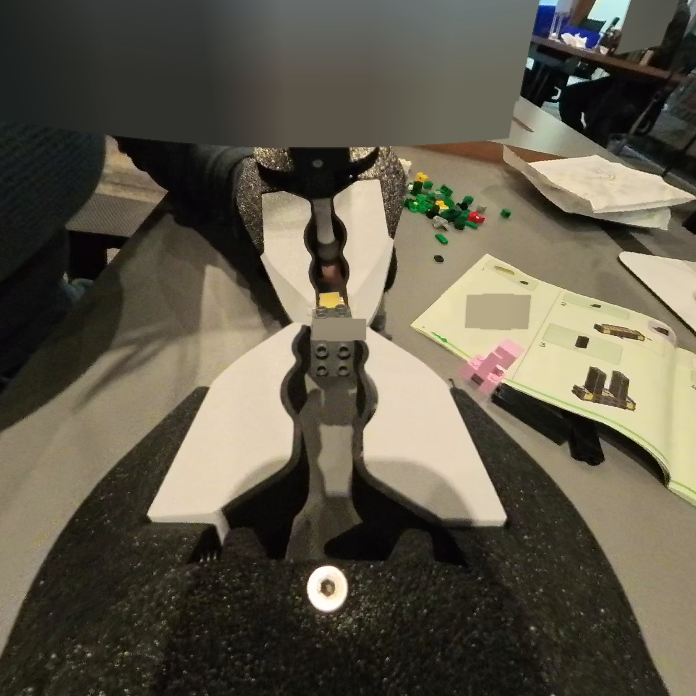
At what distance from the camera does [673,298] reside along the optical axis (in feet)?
1.294

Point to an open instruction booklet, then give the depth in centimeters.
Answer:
(582,366), 26.8 centimeters

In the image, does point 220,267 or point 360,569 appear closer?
point 360,569

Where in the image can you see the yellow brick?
(330, 299)

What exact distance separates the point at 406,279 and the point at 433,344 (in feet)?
0.273

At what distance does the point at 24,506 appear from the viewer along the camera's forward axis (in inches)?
5.46

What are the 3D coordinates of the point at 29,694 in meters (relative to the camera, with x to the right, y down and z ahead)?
(-0.040, 0.043, 0.039)

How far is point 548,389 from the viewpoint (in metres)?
0.247

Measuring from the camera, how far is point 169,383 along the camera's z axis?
195mm

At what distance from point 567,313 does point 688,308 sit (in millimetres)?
172

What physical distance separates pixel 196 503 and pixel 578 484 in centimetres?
22.7

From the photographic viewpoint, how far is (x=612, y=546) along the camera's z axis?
0.610ft

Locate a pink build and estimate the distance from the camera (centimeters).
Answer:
(490, 366), 23.1 centimeters

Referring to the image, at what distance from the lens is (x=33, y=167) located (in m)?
0.157

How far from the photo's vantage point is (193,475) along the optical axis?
0.222 ft

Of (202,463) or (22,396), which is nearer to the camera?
(202,463)

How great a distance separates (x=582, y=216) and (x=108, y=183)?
178.9 cm

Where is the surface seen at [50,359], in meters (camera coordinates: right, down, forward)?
(-0.175, 0.007, 0.188)

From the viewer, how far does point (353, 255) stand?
0.166m
